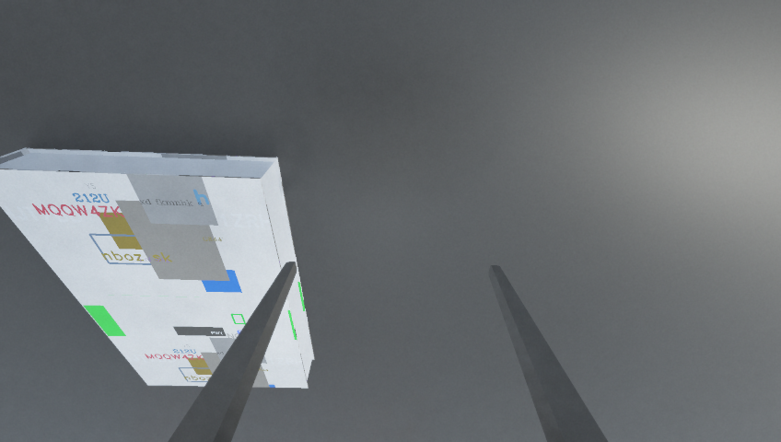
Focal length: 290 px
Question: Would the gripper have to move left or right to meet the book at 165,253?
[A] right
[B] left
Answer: B

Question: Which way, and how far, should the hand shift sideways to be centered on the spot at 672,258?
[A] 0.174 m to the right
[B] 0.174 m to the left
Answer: A

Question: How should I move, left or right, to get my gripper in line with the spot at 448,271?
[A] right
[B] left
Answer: A

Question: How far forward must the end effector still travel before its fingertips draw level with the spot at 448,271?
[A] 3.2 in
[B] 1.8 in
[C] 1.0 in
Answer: B

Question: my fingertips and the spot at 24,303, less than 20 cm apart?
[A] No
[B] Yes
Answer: A

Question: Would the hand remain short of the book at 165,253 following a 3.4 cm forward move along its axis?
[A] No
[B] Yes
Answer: A

